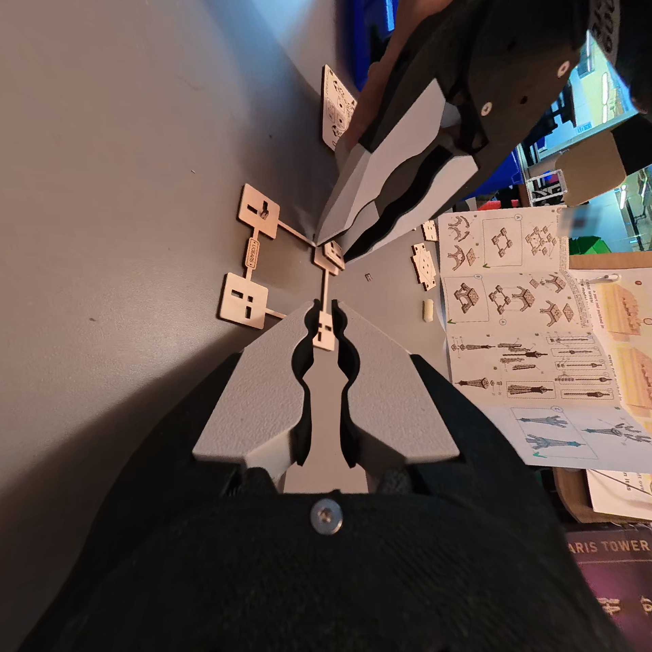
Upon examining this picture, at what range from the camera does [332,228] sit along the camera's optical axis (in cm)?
17.7

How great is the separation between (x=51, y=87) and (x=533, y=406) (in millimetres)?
438

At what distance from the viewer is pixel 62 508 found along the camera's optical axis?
0.088 meters

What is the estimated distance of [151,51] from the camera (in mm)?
136

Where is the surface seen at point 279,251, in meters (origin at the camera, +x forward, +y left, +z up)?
(0.175, 0.029, 0.048)

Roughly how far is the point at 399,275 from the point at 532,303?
192 millimetres

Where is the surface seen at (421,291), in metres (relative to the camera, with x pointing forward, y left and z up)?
(0.324, -0.113, 0.041)

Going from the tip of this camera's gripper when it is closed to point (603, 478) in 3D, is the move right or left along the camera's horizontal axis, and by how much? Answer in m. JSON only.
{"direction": "right", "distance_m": 0.285}

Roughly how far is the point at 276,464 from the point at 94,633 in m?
0.039

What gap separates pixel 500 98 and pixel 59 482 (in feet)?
0.813

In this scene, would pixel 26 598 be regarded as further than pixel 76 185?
No

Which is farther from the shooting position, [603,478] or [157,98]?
[603,478]

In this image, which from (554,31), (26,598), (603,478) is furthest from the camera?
(603,478)

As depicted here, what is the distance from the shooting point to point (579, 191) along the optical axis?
1.470m

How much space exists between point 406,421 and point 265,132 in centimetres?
20.1

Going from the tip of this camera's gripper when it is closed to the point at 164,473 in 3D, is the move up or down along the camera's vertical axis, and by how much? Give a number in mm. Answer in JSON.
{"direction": "down", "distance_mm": 47}

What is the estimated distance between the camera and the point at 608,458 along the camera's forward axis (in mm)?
241

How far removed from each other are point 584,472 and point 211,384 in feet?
1.312

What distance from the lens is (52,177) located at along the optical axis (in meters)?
0.101

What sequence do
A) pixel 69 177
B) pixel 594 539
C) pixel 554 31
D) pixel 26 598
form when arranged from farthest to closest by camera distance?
pixel 594 539, pixel 554 31, pixel 69 177, pixel 26 598

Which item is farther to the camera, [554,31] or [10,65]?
[554,31]

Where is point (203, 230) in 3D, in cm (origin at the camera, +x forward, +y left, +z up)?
(14.0, 6.3, 4.9)

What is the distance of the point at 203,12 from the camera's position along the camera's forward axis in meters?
0.163

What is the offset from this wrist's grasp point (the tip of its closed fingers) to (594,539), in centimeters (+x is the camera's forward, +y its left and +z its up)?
(10.3, -25.1, -21.4)

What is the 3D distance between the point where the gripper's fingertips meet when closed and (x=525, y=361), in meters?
0.298

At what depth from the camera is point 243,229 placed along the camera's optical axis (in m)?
0.158

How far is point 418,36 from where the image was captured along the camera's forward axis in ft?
0.393
